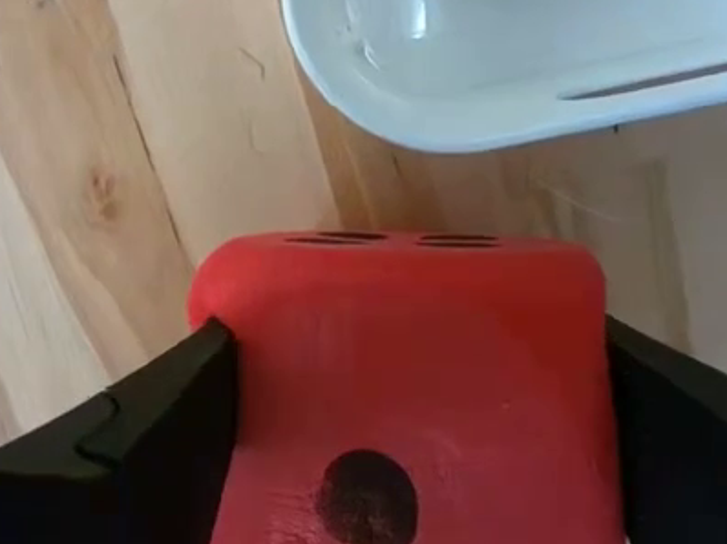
Q1. How far must you still advance to be level with the smooth white plastic bin @ column 570, row 28?
a) 26 mm
b) 47 mm
c) 85 mm
A1. b)

Q2. What left/right and up/down correction puts the smooth white plastic bin @ column 570, row 28 dead ahead of the jaws?
a) right by 39 mm, down by 54 mm
b) left by 39 mm, down by 54 mm
c) right by 39 mm, up by 54 mm
d) left by 39 mm, up by 54 mm
A2. c)

Q3. Tell the distance of the fingers tips to the soft red dotted foam die @ column 404, row 380.
A3. 24 mm

